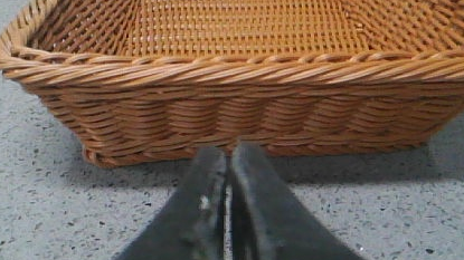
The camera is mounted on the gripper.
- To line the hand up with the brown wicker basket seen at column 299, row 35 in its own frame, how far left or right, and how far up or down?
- right 5.8 centimeters, then down 5.4 centimeters
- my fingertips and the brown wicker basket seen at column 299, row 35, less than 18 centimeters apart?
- no
